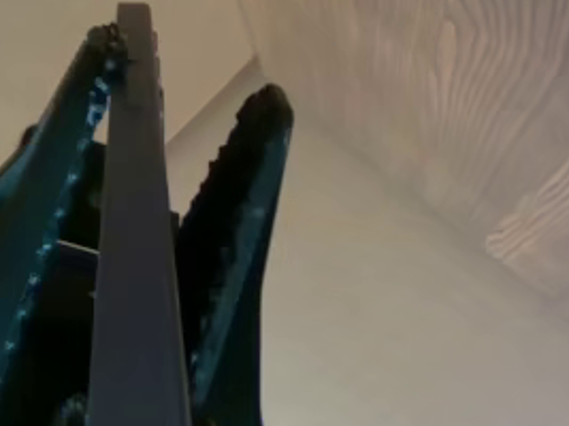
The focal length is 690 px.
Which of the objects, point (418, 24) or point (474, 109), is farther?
point (474, 109)

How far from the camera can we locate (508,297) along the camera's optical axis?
959mm

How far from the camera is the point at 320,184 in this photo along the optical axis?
1.013m

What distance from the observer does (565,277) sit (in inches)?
31.49

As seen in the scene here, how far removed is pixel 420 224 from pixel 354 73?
1.027ft

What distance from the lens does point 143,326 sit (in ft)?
0.255

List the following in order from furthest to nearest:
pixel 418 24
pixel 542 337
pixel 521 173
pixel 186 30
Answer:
pixel 542 337
pixel 186 30
pixel 521 173
pixel 418 24

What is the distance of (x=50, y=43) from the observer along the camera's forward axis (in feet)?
1.947

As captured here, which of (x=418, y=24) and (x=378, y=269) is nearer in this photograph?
(x=418, y=24)

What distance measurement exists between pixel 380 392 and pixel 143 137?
0.896 meters

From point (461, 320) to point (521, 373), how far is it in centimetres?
9.3

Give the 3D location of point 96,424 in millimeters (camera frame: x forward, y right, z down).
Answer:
(67, -19, 21)

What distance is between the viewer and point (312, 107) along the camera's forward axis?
0.980m

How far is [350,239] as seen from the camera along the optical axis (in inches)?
39.19

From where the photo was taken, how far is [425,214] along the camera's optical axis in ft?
3.241

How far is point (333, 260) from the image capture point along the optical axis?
992 mm

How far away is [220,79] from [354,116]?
0.635 ft

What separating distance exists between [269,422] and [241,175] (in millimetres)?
878

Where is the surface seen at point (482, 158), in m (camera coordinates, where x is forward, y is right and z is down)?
(0.682, 0.179, -0.051)

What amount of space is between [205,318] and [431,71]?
0.516m

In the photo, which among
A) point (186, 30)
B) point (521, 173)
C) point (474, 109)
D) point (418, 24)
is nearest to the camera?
point (418, 24)

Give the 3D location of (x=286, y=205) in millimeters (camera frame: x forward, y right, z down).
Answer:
(1014, -1, -12)

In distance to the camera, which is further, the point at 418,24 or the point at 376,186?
the point at 376,186
